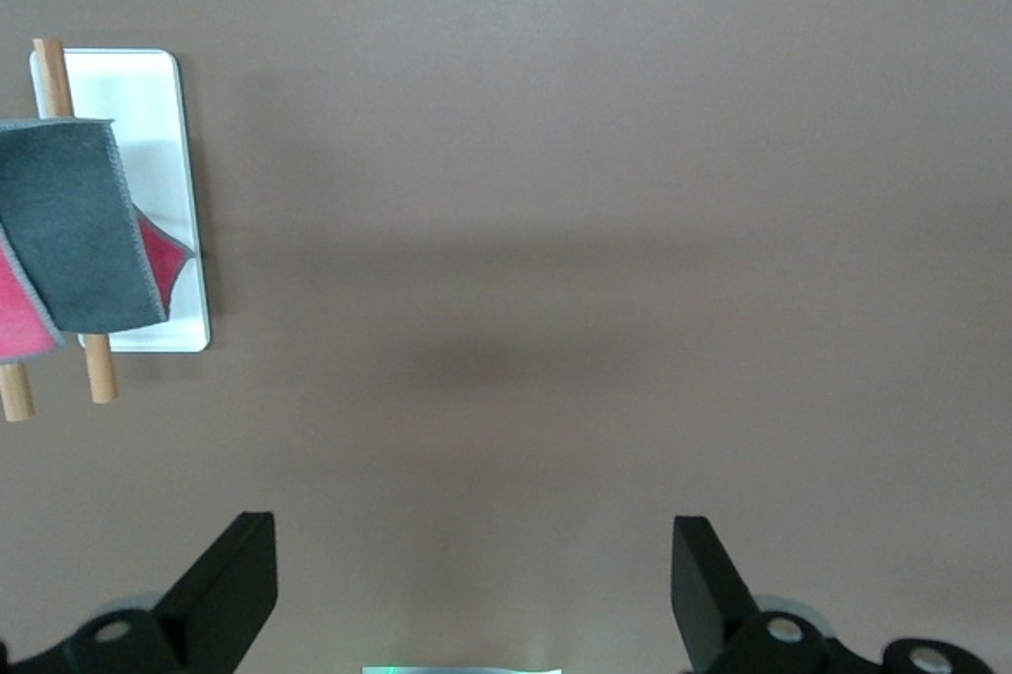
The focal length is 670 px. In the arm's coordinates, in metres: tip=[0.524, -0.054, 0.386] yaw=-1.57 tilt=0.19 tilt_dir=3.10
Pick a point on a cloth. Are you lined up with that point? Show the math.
Cloth: pixel (64, 222)
Where the gripper would land: (509, 217)
Offset right in the image ~ -0.265 m
Offset up in the image ~ 0.028 m
Image right, in the arm's axes = (cos(yaw), sin(yaw)) = (cos(-1.57), sin(-1.57)) = (0.001, -1.000)
Image up, in the arm's axes = (-sin(yaw), cos(yaw)) = (1.000, 0.001)
Move = offset right * image right + offset up * image up = -0.265 * (0.001, -1.000) + 0.028 * (1.000, 0.001) = (0.028, 0.265) m
Goal = tip + move = (0.524, -0.054) + (0.028, 0.265) = (0.552, 0.211) m
Length of the move = sqrt(0.028**2 + 0.265**2) = 0.266 m
Lined up (within 0.02 m)? 0.266 >= 0.02, so no
